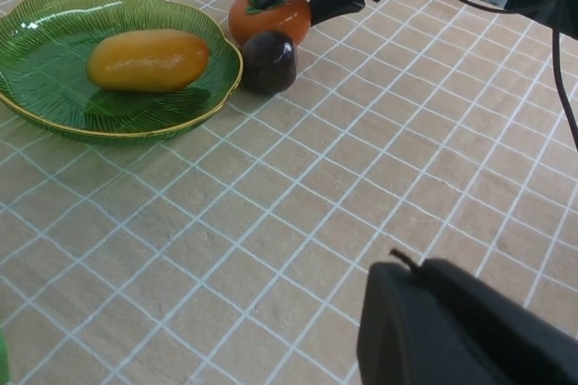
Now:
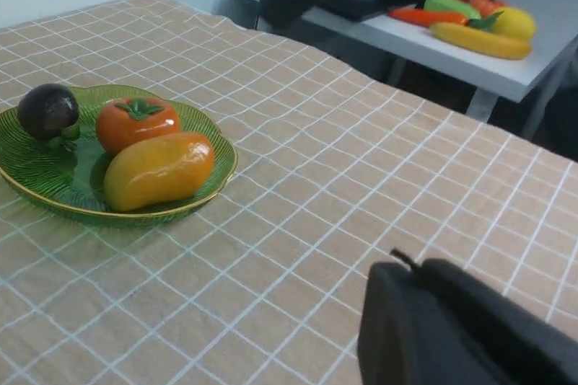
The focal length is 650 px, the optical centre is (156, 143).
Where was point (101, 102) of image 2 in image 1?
[98, 6]
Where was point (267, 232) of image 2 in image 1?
[274, 142]
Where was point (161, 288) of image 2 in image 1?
[167, 207]
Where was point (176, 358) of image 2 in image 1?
[183, 279]
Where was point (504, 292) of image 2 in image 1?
[518, 195]
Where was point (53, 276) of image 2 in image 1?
[55, 199]
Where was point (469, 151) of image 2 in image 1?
[487, 42]
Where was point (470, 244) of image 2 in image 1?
[485, 144]
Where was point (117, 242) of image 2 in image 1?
[120, 160]
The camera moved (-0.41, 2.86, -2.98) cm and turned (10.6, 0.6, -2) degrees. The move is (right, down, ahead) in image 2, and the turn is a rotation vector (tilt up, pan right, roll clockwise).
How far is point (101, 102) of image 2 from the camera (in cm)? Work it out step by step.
Match in image 1: (98, 6)
Lens distortion: small
With the camera's turn undone = (98, 6) rotated by (-10.6, -0.6, 2) degrees = (95, 126)
Shift in y = 126 − 102 = 24 px
Pixels from centre = 126 − 143 = -17 px
Depth = (focal length × move down − pixels from centre × move ahead) / shift = (650 × 2.86 − (-17) × (-2.98)) / 24 = (1859 − 50.66) / 24 = 1808.34 / 24 = 75.3 cm
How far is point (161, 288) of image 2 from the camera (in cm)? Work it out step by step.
Match in image 1: (167, 207)
Lens distortion: small
With the camera's turn undone = (167, 207) rotated by (-10.6, -0.6, 2) degrees = (156, 332)
Shift in y = 332 − 288 = 44 px
Pixels from centre = 332 − 143 = 189 px
Depth = (focal length × move down − pixels from centre × move ahead) / shift = (650 × 2.86 − 189 × (-2.98)) / 44 = (1859 − (-563.22)) / 44 = 2422.22 / 44 = 55.1 cm
